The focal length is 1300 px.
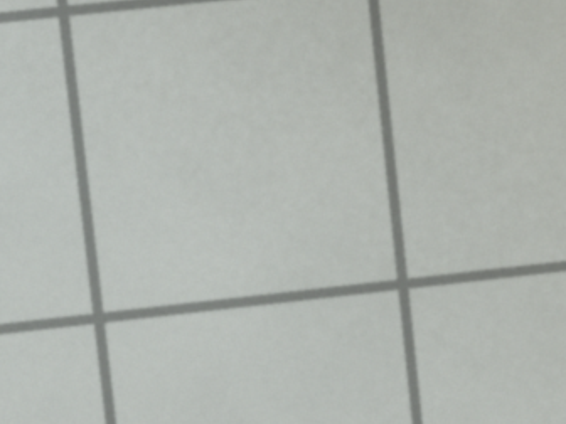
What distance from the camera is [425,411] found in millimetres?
156

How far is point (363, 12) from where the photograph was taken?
15.3cm

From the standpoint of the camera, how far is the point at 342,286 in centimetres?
15.5

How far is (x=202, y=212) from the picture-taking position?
154 mm

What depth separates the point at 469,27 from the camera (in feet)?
0.504

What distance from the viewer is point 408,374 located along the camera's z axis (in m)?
0.156
